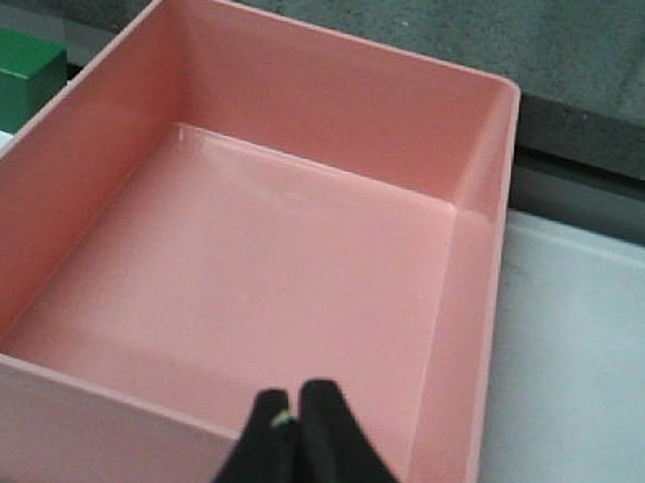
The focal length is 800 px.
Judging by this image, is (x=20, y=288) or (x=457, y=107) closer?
(x=20, y=288)

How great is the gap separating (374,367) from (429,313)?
0.198 ft

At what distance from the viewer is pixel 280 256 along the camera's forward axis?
50.0cm

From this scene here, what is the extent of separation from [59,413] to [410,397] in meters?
0.200

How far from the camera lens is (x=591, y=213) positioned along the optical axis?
58.0cm

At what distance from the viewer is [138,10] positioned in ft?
1.801

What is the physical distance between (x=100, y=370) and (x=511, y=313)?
0.252m

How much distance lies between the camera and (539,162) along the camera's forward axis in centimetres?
56.6

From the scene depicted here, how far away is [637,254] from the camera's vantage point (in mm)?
578

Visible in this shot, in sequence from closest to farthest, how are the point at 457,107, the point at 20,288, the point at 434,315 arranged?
the point at 20,288
the point at 434,315
the point at 457,107

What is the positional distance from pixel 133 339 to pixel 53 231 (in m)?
0.075

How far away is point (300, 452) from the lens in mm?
94

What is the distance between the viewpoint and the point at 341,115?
551 mm

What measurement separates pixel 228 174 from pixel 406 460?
0.775 ft

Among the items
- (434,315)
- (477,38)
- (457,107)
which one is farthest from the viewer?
(477,38)

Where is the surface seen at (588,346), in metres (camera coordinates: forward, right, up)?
(0.499, 0.161, -0.063)

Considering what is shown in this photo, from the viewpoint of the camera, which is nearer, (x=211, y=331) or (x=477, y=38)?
(x=211, y=331)

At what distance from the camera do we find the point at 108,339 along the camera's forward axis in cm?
42.3

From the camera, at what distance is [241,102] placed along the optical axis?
0.562m

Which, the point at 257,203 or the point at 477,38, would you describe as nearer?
the point at 257,203

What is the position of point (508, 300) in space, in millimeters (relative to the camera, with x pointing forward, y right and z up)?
(516, 117, -37)

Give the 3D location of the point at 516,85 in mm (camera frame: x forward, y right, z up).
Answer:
(513, 122, 98)

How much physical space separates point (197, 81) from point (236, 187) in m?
0.084
